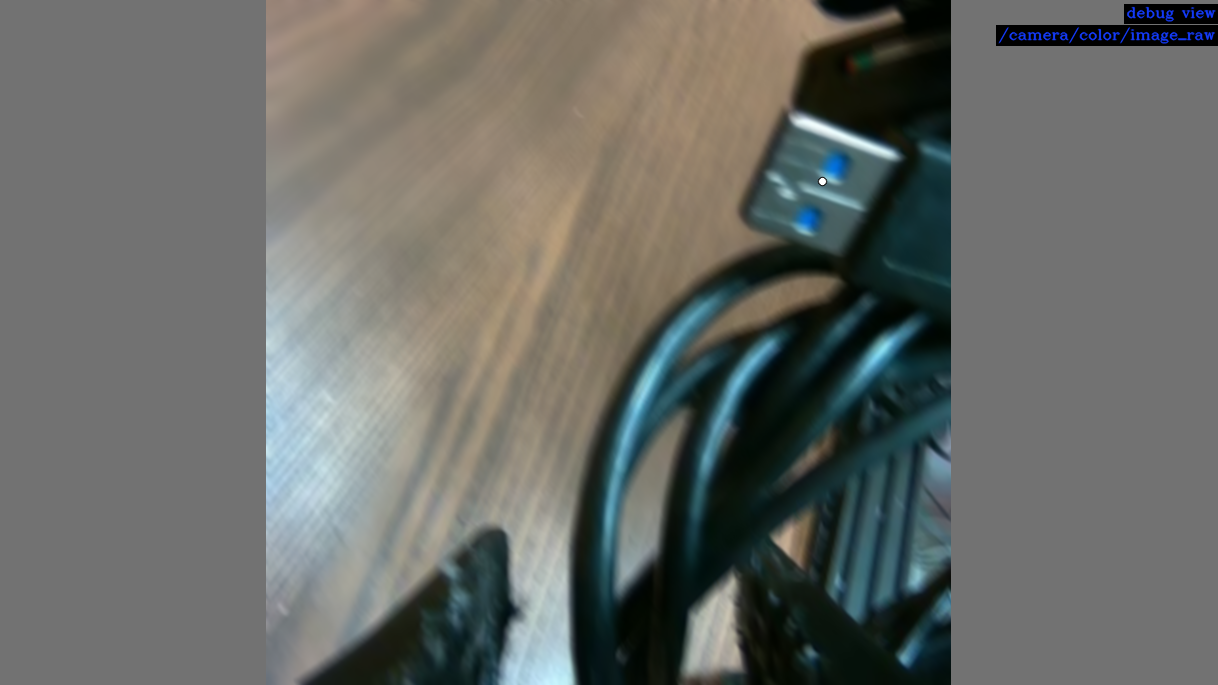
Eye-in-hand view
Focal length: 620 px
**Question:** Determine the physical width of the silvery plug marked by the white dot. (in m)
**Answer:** 0.017

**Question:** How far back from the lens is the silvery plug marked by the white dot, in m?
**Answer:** 0.089

